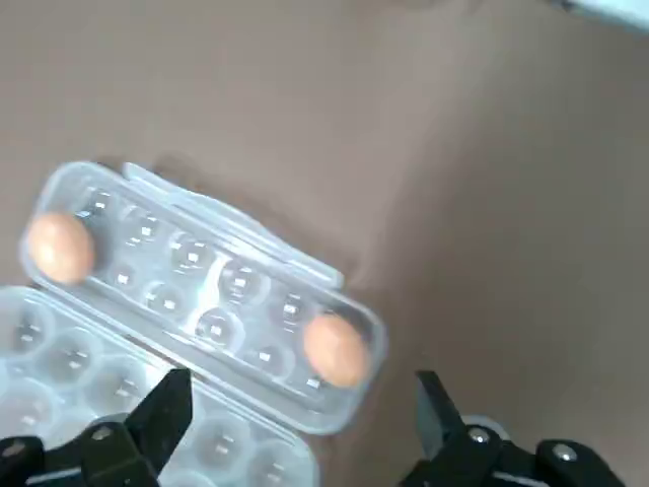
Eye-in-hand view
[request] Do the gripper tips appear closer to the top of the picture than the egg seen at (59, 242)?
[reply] no
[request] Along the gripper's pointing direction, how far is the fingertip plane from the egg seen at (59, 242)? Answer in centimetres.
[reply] 14.9
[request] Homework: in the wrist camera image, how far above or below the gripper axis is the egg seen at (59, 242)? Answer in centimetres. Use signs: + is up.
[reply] 3.6
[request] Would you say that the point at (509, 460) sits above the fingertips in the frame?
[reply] no
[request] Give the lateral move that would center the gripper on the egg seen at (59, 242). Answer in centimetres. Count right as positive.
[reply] -20.1
